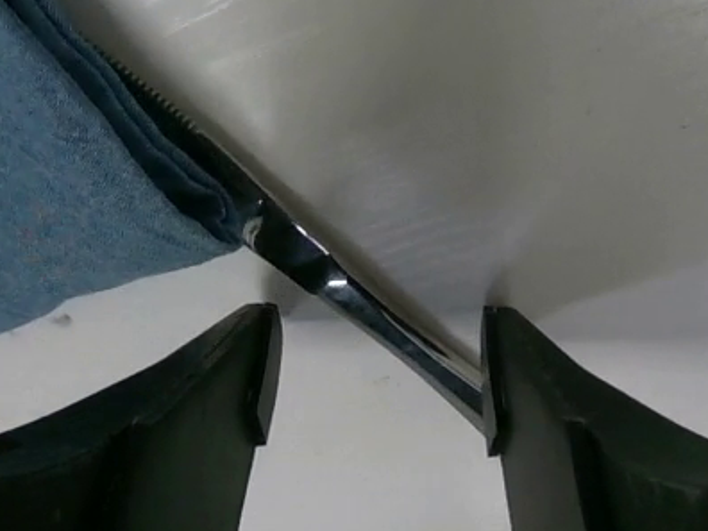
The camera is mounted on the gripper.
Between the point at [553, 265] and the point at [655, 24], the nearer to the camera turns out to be the point at [655, 24].
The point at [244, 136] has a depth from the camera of 0.124 metres.
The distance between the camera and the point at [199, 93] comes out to 0.119 metres.
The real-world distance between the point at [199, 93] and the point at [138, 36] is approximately 0.013 metres.
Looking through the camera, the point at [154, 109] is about 0.122 metres away.
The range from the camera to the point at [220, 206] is 0.131 metres.
